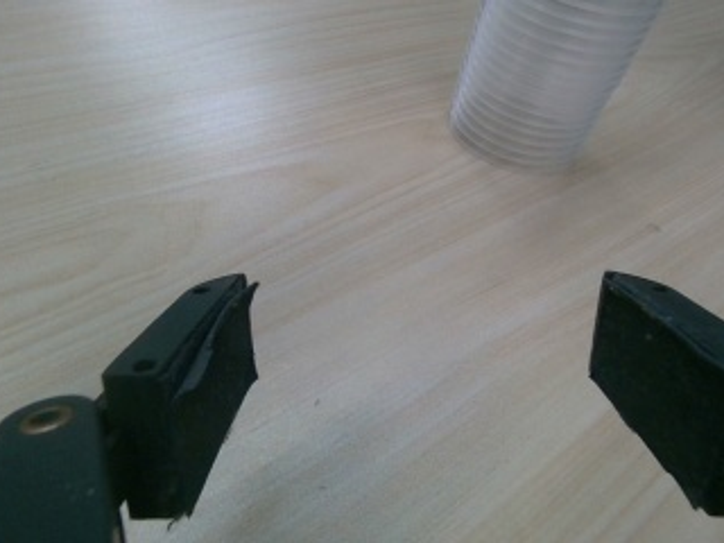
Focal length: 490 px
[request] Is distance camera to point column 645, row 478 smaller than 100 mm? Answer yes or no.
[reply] no
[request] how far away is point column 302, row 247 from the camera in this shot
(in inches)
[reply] 7.4 in
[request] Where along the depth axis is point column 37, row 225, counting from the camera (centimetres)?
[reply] 17.8 cm
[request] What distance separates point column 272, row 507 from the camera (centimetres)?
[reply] 13.1 cm
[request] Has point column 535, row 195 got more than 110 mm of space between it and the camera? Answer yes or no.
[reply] yes
